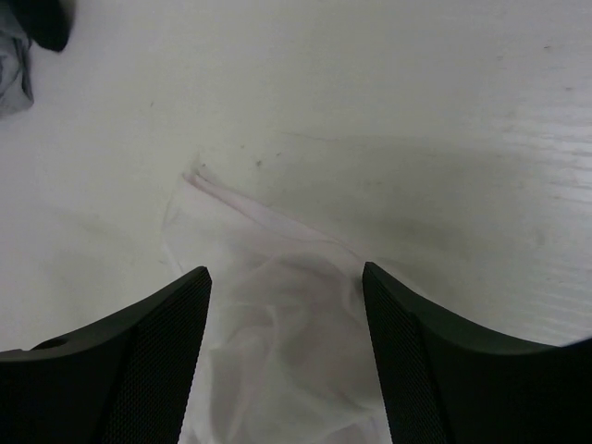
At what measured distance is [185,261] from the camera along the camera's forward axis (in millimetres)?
224

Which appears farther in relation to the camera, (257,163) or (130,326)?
(257,163)

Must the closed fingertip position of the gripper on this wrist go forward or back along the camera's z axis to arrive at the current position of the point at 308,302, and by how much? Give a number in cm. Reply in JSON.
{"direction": "forward", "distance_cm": 2.9}

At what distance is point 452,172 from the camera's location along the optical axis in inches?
5.65

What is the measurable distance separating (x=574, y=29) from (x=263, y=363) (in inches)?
7.50

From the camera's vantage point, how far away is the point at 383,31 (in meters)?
0.152

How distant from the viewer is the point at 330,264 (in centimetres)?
17.1

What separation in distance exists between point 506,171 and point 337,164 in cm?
6.9

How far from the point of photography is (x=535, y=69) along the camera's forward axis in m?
0.127

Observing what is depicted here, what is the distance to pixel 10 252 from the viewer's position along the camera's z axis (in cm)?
34.8

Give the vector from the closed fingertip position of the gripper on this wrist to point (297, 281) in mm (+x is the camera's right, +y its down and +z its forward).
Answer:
(5, 9, 31)

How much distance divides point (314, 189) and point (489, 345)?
0.118m

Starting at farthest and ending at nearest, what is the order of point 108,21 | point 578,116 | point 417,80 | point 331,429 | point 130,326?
point 108,21 → point 331,429 → point 417,80 → point 578,116 → point 130,326

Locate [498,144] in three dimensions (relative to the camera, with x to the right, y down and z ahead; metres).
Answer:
(0.075, -0.030, 0.135)

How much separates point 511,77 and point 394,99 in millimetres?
43

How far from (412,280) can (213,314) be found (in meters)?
0.114

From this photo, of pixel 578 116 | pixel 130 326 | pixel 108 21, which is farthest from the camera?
pixel 108 21

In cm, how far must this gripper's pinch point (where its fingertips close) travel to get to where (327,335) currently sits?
4.6

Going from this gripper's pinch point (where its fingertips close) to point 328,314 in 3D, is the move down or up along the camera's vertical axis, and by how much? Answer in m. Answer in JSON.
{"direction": "down", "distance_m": 0.024}

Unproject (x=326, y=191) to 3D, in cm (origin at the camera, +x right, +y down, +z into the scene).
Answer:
(1.3, -1.6, 17.2)

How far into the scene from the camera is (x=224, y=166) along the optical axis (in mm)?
202

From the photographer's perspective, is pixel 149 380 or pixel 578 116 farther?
pixel 578 116

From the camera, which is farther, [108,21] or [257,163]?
[108,21]

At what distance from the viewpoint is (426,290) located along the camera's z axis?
6.03 inches

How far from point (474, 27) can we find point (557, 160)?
58mm

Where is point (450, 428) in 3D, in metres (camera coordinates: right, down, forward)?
(0.029, 0.038, 0.068)

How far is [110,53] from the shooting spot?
9.58 inches
